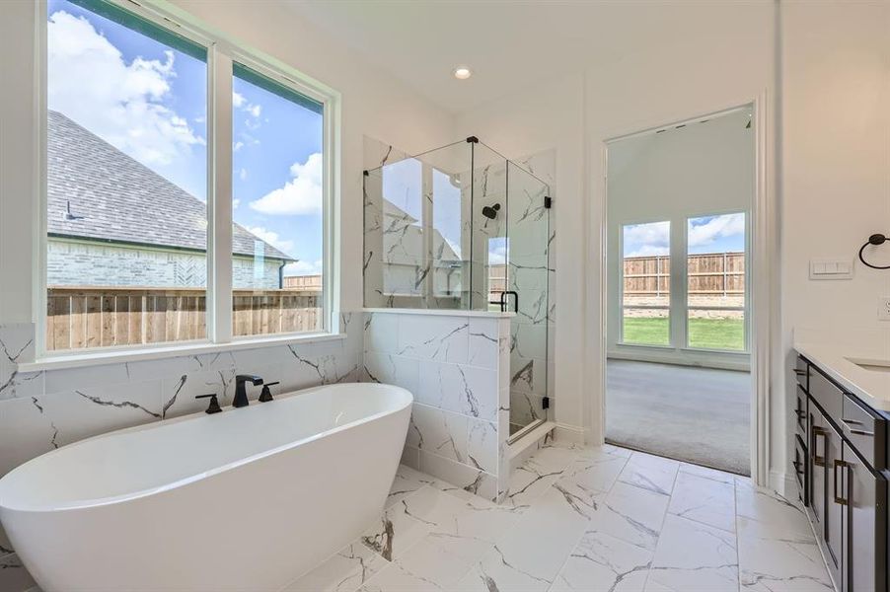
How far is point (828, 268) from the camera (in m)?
1.990
